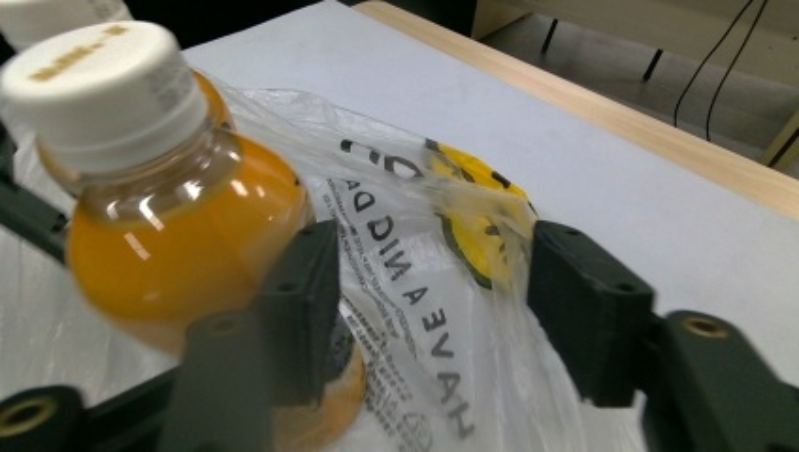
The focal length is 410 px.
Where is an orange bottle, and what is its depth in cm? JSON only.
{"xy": [193, 209], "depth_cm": 8.6}
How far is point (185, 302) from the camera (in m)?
0.088
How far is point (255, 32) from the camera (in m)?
0.478
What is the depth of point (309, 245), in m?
0.083
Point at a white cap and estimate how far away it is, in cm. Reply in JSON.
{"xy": [100, 89], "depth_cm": 6.7}
